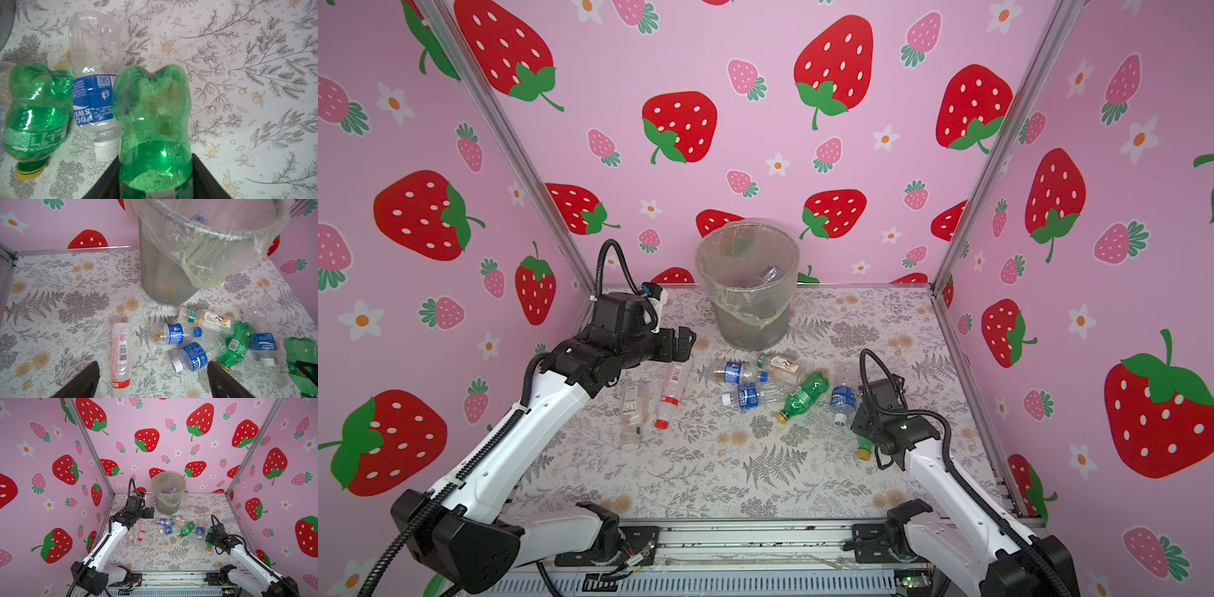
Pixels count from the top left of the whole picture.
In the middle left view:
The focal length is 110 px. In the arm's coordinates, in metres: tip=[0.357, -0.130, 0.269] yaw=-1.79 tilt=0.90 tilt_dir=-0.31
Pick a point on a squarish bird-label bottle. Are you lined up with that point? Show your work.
Squarish bird-label bottle: pixel (213, 320)
Spot straight below the gripper: (143, 361)
Error right in the picture: about 0.205 m
Error up in the picture: about 0.103 m
Picture right, in the arm's axes = (cos(yaw), sin(yaw)) = (cos(-1.79), sin(-1.79)) = (-0.217, -0.976)
Picture up, in the arm's axes = (-sin(yaw), cos(yaw)) = (0.976, -0.217)
Move = error right * picture right + error up * picture up = 0.205 * (-0.217, -0.976) + 0.103 * (0.976, -0.217) = (0.056, -0.222) m
Goal = tip + move = (0.357, -0.130) + (0.056, -0.222) = (0.413, -0.352) m
Distance to move = sqrt(0.056^2 + (-0.222)^2) = 0.229 m
Lined up (within 0.02 m)? 0.229 >= 0.02, so no
